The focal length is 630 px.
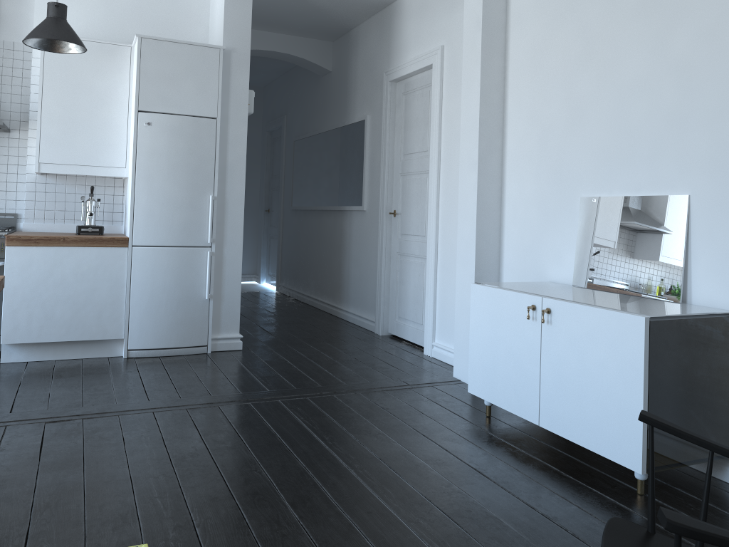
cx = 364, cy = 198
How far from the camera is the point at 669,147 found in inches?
120

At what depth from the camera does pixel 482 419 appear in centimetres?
344

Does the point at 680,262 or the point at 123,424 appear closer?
the point at 680,262

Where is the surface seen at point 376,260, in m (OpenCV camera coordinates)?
(0.12, 0.59, 5.96)

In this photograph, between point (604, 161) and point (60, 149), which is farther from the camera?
point (60, 149)

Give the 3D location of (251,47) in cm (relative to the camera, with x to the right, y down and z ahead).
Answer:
(-124, -166, 688)

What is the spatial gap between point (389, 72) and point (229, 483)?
13.5 feet

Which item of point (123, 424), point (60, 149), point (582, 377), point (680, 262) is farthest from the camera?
point (60, 149)

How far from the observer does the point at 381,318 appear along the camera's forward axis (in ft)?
18.9

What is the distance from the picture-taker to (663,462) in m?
8.12

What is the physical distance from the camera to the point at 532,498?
247 centimetres

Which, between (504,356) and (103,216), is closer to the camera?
(504,356)

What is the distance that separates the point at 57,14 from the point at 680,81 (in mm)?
3737

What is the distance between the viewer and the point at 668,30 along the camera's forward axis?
10.1 ft

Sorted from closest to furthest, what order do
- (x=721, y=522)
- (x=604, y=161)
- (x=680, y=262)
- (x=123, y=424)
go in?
(x=721, y=522) → (x=680, y=262) → (x=123, y=424) → (x=604, y=161)

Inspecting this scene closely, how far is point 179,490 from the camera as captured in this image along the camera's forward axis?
7.99 ft

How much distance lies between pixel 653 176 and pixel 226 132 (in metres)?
3.15

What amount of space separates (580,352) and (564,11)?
2070mm

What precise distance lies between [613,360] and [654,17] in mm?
1736

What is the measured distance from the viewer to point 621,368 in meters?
2.55

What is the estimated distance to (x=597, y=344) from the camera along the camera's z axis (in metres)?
2.67

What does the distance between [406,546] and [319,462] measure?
76 centimetres

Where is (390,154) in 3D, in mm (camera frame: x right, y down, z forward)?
(242, -407, 5829)
